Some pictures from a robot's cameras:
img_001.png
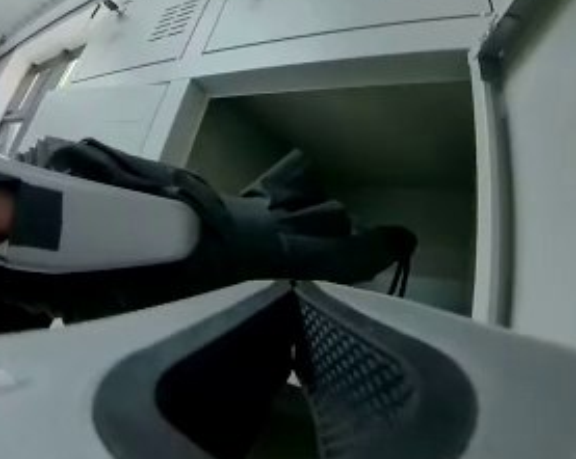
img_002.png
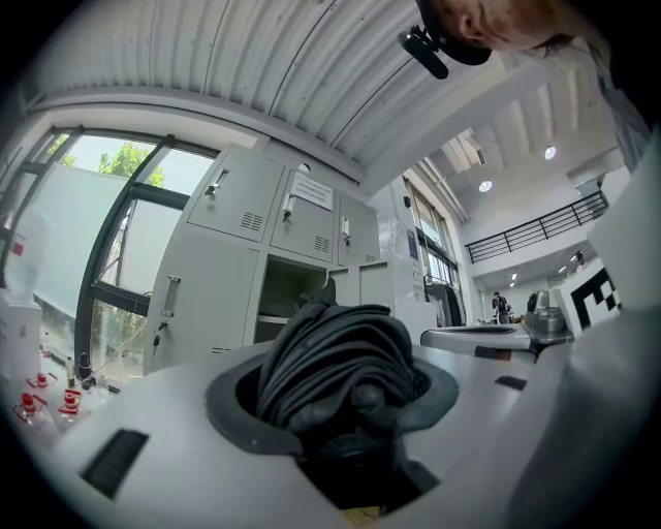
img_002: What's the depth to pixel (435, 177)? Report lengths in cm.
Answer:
Approx. 371.2 cm.
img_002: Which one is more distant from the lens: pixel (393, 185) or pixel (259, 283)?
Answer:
Pixel (393, 185).
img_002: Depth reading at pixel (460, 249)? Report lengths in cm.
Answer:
Approx. 441.8 cm.
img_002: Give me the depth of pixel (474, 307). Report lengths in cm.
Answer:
Approx. 383.7 cm.
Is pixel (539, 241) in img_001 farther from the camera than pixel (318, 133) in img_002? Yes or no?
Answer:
No.
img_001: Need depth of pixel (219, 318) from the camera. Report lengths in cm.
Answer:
Approx. 8.7 cm.
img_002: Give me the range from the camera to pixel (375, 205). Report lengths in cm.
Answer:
Approx. 177.4 cm.
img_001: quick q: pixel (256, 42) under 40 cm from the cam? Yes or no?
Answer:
Yes.
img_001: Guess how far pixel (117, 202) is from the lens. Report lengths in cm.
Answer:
Approx. 10.9 cm.
